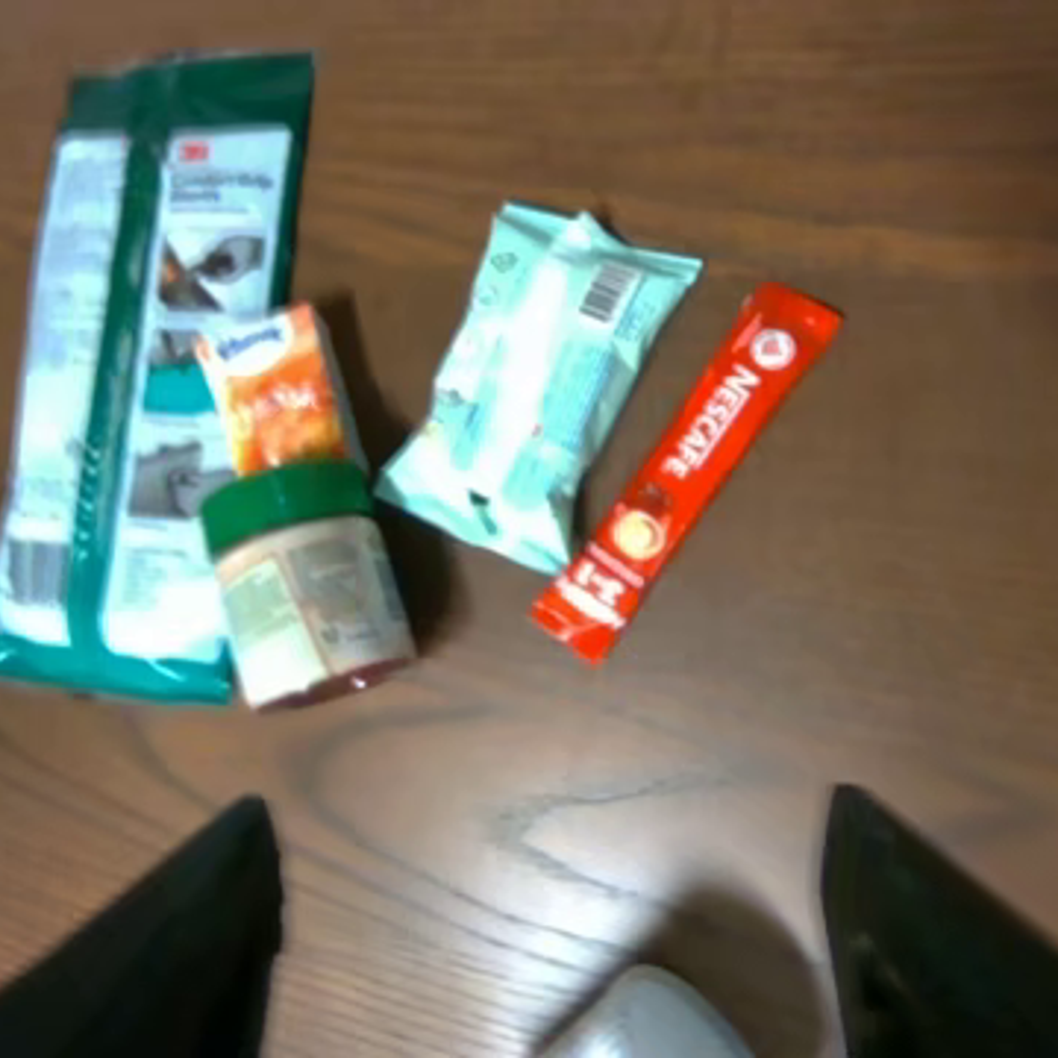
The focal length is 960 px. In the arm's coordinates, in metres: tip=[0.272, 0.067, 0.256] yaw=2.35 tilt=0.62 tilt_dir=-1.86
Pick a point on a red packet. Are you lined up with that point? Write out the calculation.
Red packet: at (789, 324)
Where the gripper would land, going straight down: (778, 699)
Offset right in the picture: about 0.008 m
Offset up in the picture: about 0.136 m
Picture right, in the arm's axes = (cos(yaw), sin(yaw)) = (cos(2.35), sin(2.35)) = (-0.703, 0.711)
Picture up, in the arm's axes = (-sin(yaw), cos(yaw)) = (-0.711, -0.703)
Move = offset right * picture right + offset up * picture up = 0.008 * (-0.703, 0.711) + 0.136 * (-0.711, -0.703) = (-0.102, -0.090) m
Goal = tip + move = (0.272, 0.067) + (-0.102, -0.090) = (0.170, -0.023) m
Length of the move = sqrt((-0.102)^2 + (-0.090)^2) = 0.136 m
Lined up (within 0.02 m)? 0.136 >= 0.02, so no
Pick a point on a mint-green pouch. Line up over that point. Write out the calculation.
Mint-green pouch: at (574, 292)
Where the gripper would land, going straight down: (778, 699)
Offset right in the picture: about -0.069 m
Offset up in the picture: about 0.151 m
Picture right, in the arm's axes = (cos(yaw), sin(yaw)) = (cos(2.35), sin(2.35)) = (-0.703, 0.711)
Picture up, in the arm's axes = (-sin(yaw), cos(yaw)) = (-0.711, -0.703)
Move = offset right * picture right + offset up * picture up = -0.069 * (-0.703, 0.711) + 0.151 * (-0.711, -0.703) = (-0.059, -0.155) m
Goal = tip + move = (0.272, 0.067) + (-0.059, -0.155) = (0.213, -0.088) m
Length of the move = sqrt((-0.059)^2 + (-0.155)^2) = 0.166 m
Lined up to begin with (within 0.02 m)? 0.166 >= 0.02, so no
